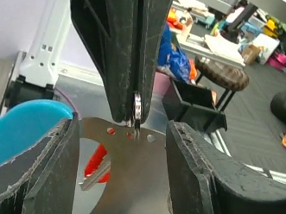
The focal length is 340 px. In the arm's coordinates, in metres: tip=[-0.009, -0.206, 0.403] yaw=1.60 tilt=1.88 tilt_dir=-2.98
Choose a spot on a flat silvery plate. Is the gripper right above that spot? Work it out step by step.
Flat silvery plate: at (127, 174)
Where the gripper would land: (116, 142)
Gap right in the image ≈ 0.010 m
Gap up in the image ≈ -0.007 m
Image right, in the arm's axes = (cos(yaw), sin(yaw)) = (cos(1.60), sin(1.60)) = (-0.029, 1.000)
Image up, in the arm's axes = (-sin(yaw), cos(yaw)) = (-1.000, -0.029)
Move = gap right × image right + gap up × image up = 0.010 × (-0.029, 1.000) + (-0.007) × (-1.000, -0.029) = (0.007, 0.010) m
New position = tip + move = (-0.009, -0.206) + (0.007, 0.010) = (-0.002, -0.196) m
Length of the move = √(0.007² + 0.010²) = 0.012 m
Lined up (within 0.02 m)? 0.012 < 0.02, so yes
